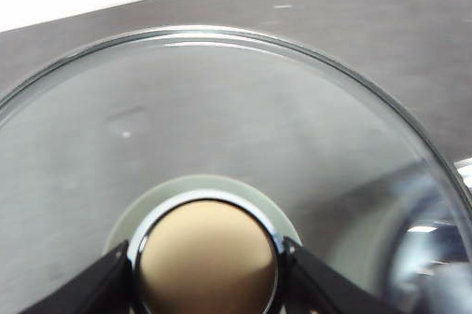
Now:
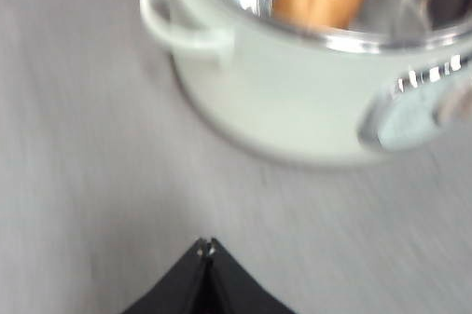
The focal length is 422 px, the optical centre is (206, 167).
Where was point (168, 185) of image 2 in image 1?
out of view
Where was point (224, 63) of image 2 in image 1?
out of view
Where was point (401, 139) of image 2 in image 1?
out of view
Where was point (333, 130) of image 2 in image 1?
out of view
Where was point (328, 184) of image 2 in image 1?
out of view
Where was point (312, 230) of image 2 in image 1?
out of view
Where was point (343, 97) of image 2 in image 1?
out of view
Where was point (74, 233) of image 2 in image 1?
out of view
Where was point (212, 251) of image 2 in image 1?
on the gripper
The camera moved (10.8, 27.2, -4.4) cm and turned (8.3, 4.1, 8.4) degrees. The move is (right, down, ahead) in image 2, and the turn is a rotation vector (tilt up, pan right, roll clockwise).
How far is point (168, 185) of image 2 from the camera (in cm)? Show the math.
Same point in image 1: out of view, so can't triangulate
Estimated depth: about 34.6 cm
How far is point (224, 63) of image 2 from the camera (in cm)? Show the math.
Same point in image 1: out of view, so can't triangulate
Estimated depth: about 27.9 cm
